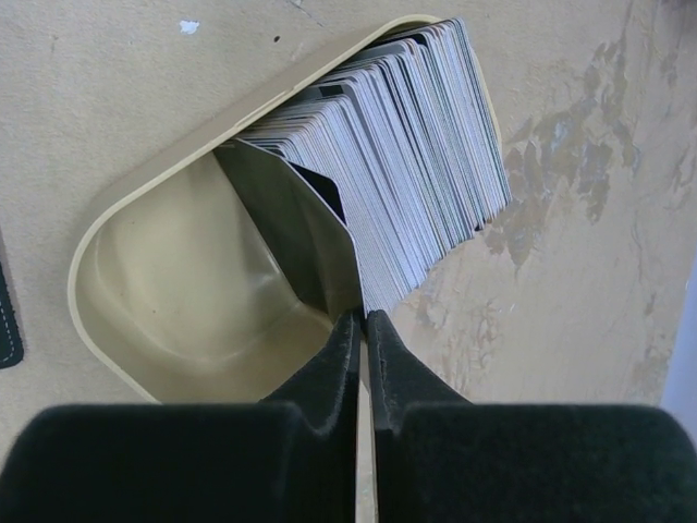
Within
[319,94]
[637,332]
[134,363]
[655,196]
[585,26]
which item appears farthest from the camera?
[637,332]

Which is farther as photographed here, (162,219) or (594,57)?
(594,57)

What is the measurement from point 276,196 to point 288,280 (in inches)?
2.60

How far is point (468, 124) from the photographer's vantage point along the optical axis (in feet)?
0.627

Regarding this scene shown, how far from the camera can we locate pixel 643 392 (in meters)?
0.486

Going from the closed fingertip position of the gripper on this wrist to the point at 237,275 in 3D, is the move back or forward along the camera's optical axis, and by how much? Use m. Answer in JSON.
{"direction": "forward", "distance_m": 0.073}

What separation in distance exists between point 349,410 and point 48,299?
16.2 cm

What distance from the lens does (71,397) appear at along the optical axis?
20.0 cm

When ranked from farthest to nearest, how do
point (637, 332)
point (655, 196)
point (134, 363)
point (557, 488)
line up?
1. point (637, 332)
2. point (655, 196)
3. point (134, 363)
4. point (557, 488)

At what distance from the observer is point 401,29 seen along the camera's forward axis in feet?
0.599

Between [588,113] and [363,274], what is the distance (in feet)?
0.758

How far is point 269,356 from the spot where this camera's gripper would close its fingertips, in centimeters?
9.1

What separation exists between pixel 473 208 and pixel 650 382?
0.423m

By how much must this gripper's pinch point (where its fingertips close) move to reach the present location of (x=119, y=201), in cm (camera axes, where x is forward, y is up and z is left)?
(0.2, 3.7, 7.7)

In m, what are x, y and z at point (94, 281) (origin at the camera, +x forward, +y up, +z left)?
(0.192, -0.008, 0.101)

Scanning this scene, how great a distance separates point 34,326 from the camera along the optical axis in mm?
186

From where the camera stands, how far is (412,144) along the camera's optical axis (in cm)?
18.0

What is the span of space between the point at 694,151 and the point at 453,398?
17.69 inches

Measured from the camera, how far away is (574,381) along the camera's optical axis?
40.6cm

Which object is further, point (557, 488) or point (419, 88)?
point (419, 88)

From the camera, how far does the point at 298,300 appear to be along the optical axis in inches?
9.27

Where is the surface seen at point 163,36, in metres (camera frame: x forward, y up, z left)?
(0.181, 0.084, 0.069)

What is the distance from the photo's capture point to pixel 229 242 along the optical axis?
216 mm

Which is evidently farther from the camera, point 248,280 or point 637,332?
point 637,332

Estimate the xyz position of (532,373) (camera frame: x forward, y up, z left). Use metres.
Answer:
(0.367, -0.089, -0.146)

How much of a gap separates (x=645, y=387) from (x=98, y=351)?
52.4 cm

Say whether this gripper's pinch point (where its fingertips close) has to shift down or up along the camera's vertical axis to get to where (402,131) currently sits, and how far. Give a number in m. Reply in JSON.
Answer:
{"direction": "up", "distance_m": 0.066}
